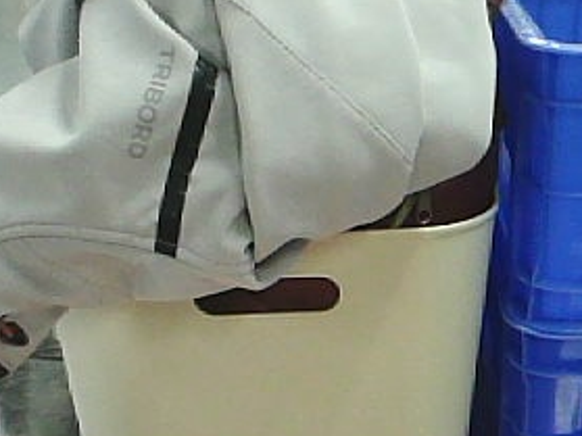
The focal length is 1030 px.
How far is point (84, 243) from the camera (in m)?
0.435
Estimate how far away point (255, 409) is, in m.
0.578
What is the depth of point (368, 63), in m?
0.438
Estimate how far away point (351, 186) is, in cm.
44.7
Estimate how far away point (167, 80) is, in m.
0.414
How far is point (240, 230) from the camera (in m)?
0.435
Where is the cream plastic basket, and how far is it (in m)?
(357, 418), 0.586 m
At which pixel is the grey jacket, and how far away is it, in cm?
(245, 49), 41.1 cm
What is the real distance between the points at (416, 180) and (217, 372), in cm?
16.8
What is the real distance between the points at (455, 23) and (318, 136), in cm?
10.3
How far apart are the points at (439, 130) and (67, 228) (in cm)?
16.7
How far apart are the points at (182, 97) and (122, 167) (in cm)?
3.8
